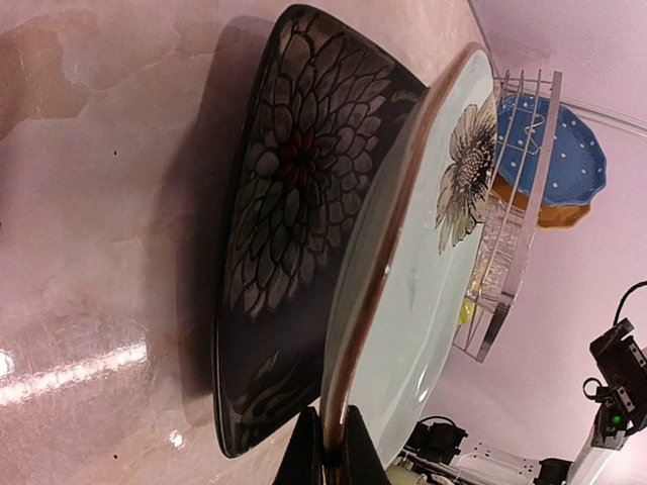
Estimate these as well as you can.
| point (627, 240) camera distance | 59.1 cm |
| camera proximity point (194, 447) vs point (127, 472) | point (127, 472) |
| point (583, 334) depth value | 65.9 cm |
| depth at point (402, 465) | 93.9 cm |
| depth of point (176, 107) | 10.3 cm |
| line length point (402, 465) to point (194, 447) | 101.8 cm |
